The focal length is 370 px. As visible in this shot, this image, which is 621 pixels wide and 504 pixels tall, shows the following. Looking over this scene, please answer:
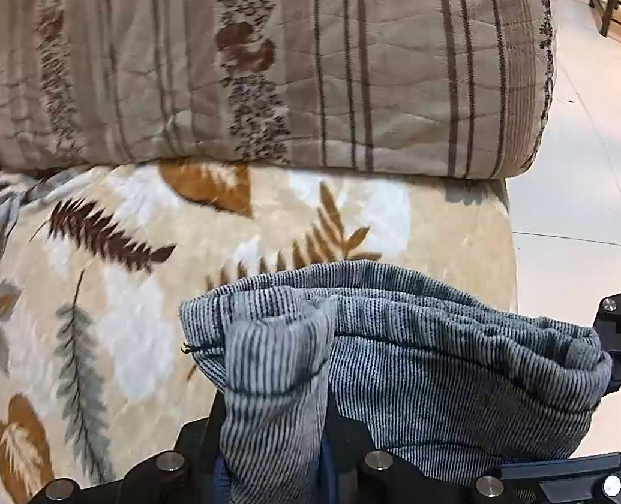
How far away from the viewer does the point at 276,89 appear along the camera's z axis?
0.295 meters

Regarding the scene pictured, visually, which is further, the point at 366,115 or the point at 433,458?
the point at 366,115

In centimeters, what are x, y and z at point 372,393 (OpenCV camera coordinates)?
(2.2, 4.8, 11.9)

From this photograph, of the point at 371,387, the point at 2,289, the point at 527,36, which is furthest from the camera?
the point at 2,289

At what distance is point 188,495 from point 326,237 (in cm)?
24.4

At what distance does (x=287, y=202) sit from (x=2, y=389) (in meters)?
0.384

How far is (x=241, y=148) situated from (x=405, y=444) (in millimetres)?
293

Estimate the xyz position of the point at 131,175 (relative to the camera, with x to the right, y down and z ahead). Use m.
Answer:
(-0.203, -0.093, 0.386)

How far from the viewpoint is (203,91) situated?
31.5 centimetres

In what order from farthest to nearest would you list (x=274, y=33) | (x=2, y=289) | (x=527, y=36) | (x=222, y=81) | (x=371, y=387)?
(x=2, y=289)
(x=222, y=81)
(x=274, y=33)
(x=527, y=36)
(x=371, y=387)

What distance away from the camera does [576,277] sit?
637mm

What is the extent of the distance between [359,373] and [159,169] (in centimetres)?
34.1

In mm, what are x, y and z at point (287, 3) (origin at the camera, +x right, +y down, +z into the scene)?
(-13, -206, 255)

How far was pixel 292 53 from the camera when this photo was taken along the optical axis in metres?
0.275

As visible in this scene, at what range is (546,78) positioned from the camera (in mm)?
224

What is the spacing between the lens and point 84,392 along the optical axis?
0.913ft

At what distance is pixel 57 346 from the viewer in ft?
0.999

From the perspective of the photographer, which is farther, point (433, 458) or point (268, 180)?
point (268, 180)

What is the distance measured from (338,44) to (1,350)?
0.482m

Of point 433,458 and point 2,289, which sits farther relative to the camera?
point 2,289

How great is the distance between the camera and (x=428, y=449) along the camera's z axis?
0.120 meters

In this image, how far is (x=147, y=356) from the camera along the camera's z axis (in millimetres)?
282

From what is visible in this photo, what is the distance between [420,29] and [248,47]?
0.143 m
